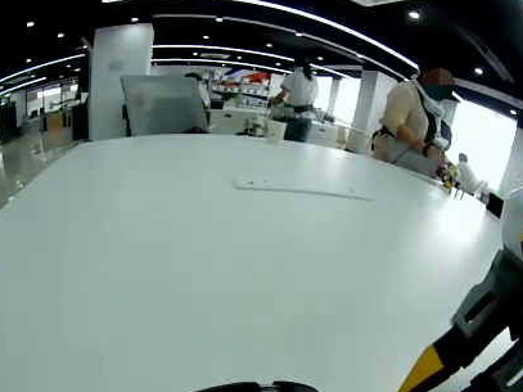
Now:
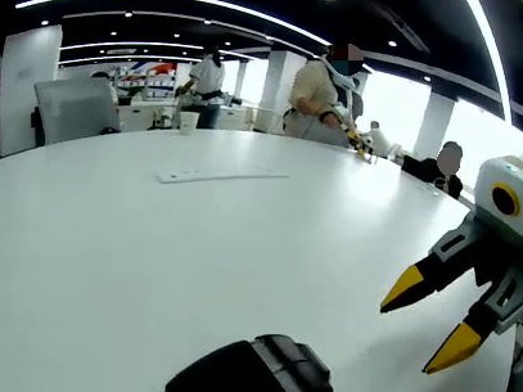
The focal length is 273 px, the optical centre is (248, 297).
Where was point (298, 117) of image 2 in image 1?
[389, 141]
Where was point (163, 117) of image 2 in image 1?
[256, 125]
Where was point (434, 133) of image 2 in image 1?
[520, 172]
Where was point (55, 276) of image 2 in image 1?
[109, 265]
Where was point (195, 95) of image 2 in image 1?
[287, 107]
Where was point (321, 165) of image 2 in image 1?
[408, 194]
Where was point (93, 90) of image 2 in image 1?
[182, 89]
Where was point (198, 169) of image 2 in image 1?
[279, 179]
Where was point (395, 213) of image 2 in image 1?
[474, 254]
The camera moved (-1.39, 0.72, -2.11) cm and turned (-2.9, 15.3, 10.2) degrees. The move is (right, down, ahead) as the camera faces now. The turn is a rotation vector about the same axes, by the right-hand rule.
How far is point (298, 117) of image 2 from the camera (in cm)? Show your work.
Same point in image 1: (389, 141)
Lens distortion: too large to triangulate
Depth ≈ 127.2 cm
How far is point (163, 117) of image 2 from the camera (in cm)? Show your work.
Same point in image 1: (256, 125)
Lens distortion: too large to triangulate
Depth ≈ 234.3 cm
